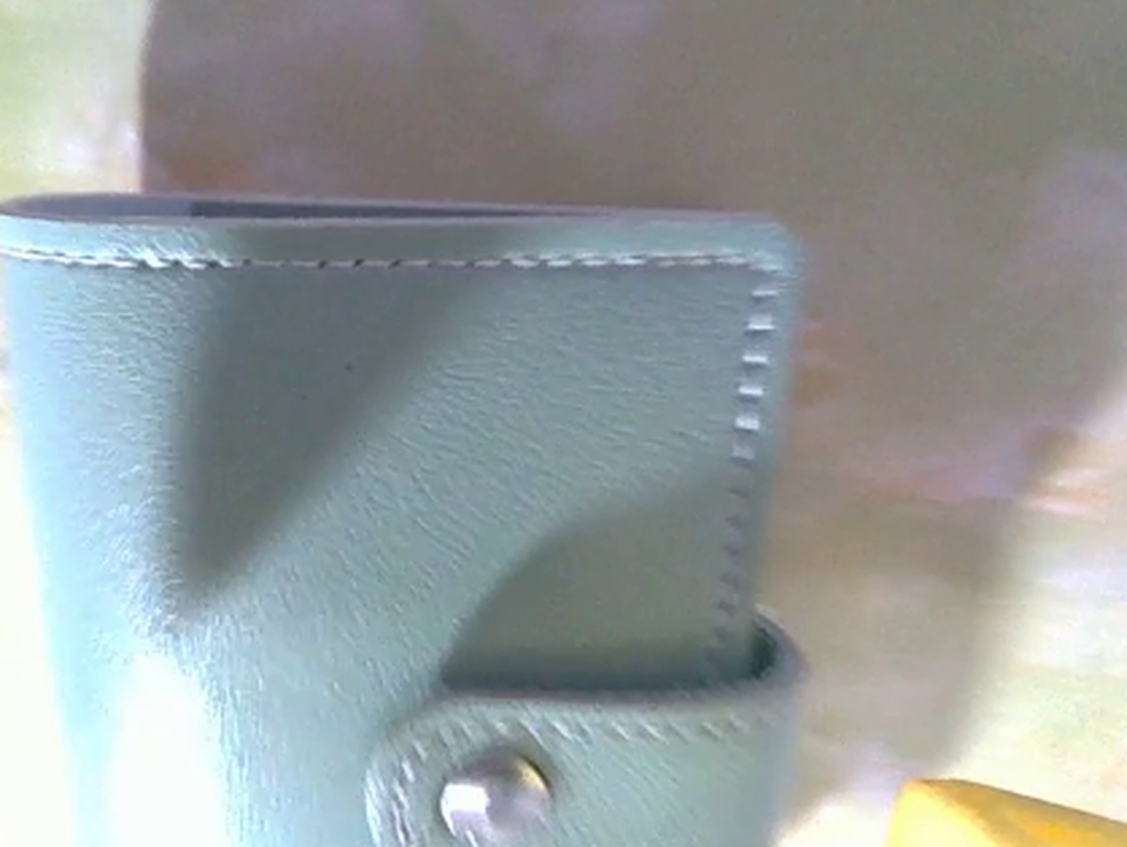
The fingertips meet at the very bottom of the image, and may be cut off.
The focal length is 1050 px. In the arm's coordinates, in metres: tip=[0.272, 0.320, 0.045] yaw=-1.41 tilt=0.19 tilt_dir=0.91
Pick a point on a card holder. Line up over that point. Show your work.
Card holder: at (400, 484)
Spot straight below the gripper: (441, 820)
Error right in the image ≈ -0.003 m
Error up in the image ≈ 0.031 m
Image right, in the arm's axes = (cos(yaw), sin(yaw)) = (cos(-1.41), sin(-1.41)) = (0.160, -0.987)
Image up, in the arm's axes = (-sin(yaw), cos(yaw)) = (0.987, 0.160)
Move = error right × image right + error up × image up = -0.003 × (0.160, -0.987) + 0.031 × (0.987, 0.160) = (0.030, 0.008) m
Goal = tip + move = (0.272, 0.320) + (0.030, 0.008) = (0.302, 0.328) m
Distance to move = √(0.030² + 0.008²) = 0.031 m
Lined up already (within 0.02 m)? 0.031 ≥ 0.02, so no
